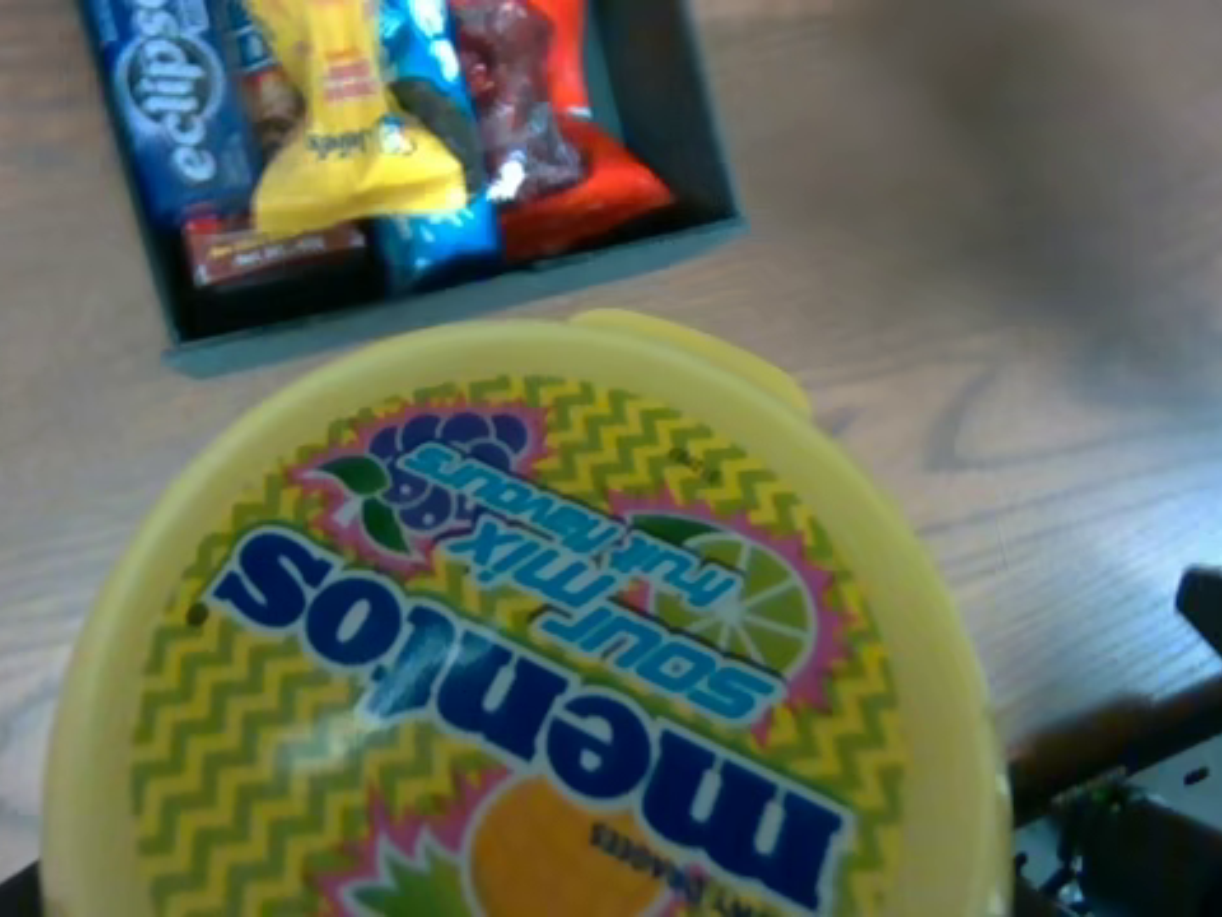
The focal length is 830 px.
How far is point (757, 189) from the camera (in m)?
0.373
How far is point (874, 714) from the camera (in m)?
0.058
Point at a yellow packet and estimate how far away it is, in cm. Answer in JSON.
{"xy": [362, 166], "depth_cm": 24.9}
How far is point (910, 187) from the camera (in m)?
0.391
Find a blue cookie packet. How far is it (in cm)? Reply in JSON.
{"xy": [176, 98], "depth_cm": 24.5}
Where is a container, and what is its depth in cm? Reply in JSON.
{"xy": [525, 661], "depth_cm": 5.9}
